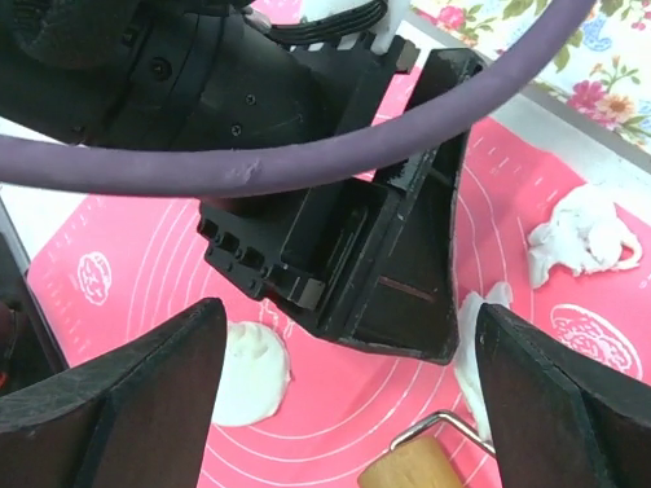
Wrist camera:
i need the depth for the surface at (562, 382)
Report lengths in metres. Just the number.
0.088

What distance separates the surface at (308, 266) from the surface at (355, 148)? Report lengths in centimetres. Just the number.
8.4

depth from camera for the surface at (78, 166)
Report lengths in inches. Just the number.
3.2

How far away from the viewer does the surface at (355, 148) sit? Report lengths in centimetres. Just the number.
9.3

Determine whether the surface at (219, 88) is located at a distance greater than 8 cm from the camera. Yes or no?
Yes.

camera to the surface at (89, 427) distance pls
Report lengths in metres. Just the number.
0.075

